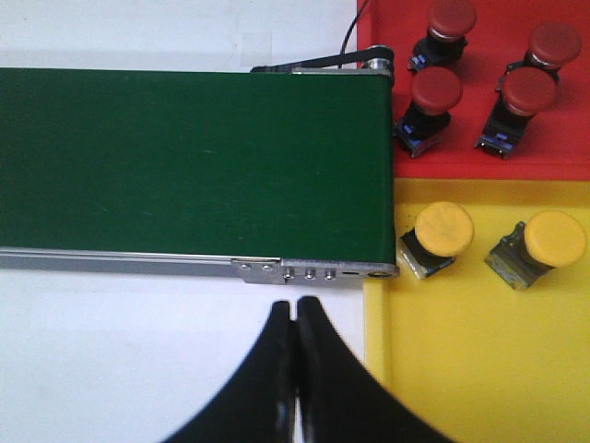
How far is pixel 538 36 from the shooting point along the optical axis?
1.143ft

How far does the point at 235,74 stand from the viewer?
1.171 ft

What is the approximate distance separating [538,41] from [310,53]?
19.8cm

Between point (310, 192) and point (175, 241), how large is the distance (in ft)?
0.325

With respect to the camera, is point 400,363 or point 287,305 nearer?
point 287,305

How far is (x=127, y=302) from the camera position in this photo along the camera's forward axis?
1.214ft

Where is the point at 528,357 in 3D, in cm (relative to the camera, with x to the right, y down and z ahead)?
(17.5, 10.8, 33.9)

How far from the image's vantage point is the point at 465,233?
0.973ft

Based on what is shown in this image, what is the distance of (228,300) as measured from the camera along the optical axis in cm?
36.8

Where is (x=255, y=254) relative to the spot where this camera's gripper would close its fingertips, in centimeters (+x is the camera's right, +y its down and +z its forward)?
(-2.7, -0.3, 19.0)

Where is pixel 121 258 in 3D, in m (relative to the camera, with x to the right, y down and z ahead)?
(-0.118, 0.033, 0.315)

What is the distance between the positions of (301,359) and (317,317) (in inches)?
0.51

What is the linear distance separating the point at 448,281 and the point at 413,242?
5.1 cm

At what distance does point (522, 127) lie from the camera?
359 mm

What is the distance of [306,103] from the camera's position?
34.6 centimetres

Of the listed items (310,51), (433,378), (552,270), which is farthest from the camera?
(310,51)

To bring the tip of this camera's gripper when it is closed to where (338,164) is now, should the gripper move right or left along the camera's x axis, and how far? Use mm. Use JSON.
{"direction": "right", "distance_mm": 31}

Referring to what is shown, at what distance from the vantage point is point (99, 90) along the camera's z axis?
0.356 meters

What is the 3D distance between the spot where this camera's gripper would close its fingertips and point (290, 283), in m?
0.254

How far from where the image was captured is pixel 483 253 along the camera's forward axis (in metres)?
0.368

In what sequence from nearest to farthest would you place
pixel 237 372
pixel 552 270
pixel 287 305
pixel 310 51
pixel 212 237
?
pixel 237 372 → pixel 287 305 → pixel 212 237 → pixel 552 270 → pixel 310 51

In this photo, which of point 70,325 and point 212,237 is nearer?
point 212,237

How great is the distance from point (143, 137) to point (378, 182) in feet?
0.579

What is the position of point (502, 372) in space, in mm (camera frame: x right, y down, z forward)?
(155, 118, 336)

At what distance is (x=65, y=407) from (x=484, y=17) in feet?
1.658

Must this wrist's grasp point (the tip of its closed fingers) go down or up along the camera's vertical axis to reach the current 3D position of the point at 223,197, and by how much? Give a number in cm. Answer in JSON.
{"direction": "up", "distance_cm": 4.2}

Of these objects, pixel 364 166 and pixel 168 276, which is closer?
pixel 364 166
